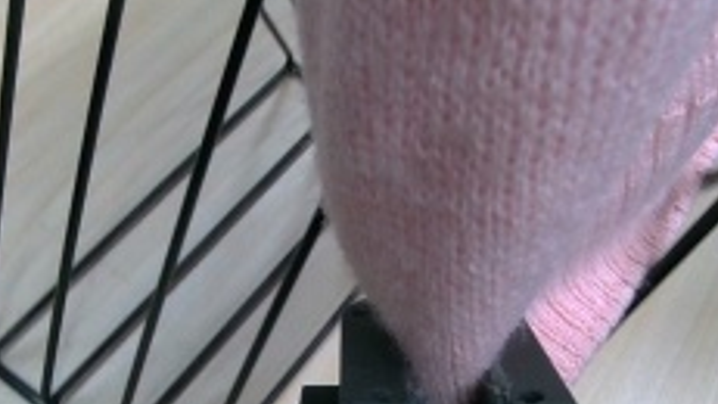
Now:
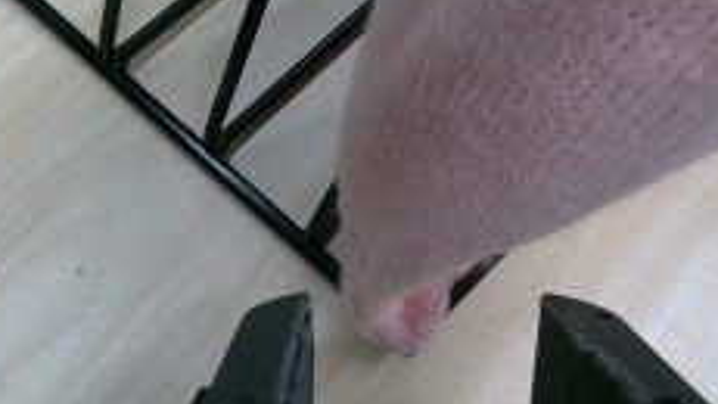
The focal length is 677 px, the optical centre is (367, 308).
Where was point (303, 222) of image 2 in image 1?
out of view
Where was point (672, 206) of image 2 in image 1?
out of view
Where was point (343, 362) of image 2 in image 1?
out of view
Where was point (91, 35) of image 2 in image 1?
out of view
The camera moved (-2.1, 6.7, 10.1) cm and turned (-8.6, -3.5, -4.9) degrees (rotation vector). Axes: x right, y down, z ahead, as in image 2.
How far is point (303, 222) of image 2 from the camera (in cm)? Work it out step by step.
Match in image 1: out of view, so can't triangulate
Depth by eye ≈ 16.0 cm
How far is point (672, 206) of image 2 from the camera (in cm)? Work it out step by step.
Match in image 1: out of view, so can't triangulate
Depth by eye ≈ 17.3 cm
